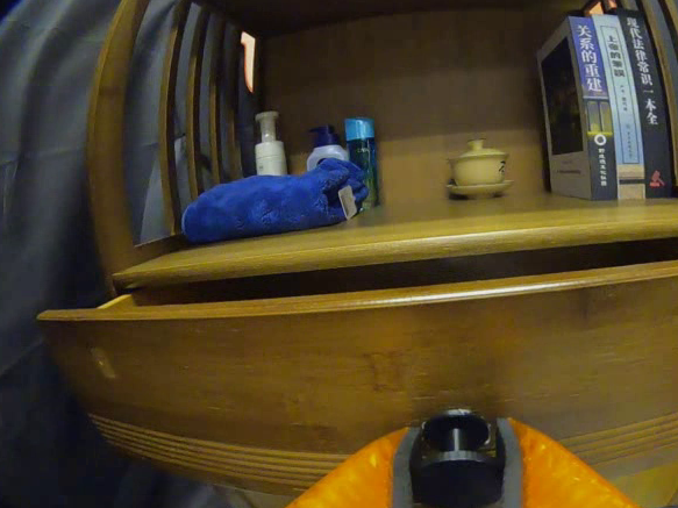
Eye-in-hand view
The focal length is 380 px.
The depth of the white pump bottle located at 269,145 minus the depth of the drawer located at 449,355 comes out to 0.43 m.
The difference in camera distance, the blue-capped bottle located at 363,156 minus the bench located at 449,234, is 0.29 m.
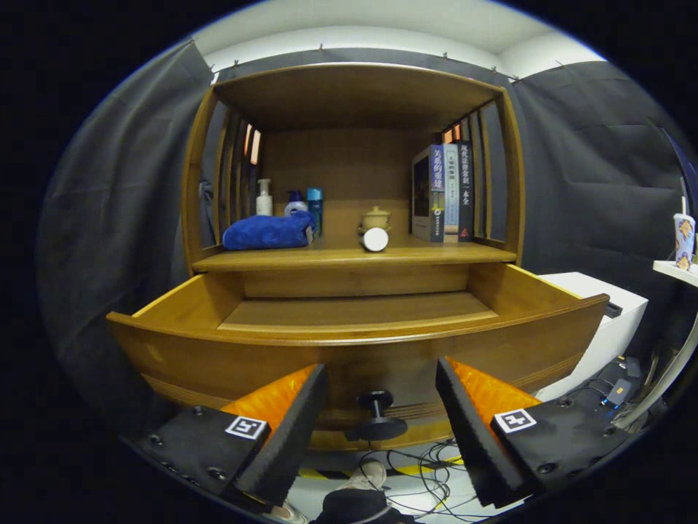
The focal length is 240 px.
The depth of the wooden cabinet located at 350,182 minus the depth of the folded blue towel located at 267,232 comes out to 0.22 m.
The difference in camera distance, the white pump bottle located at 263,198 minus the countertop located at 416,255, is 0.26 m.
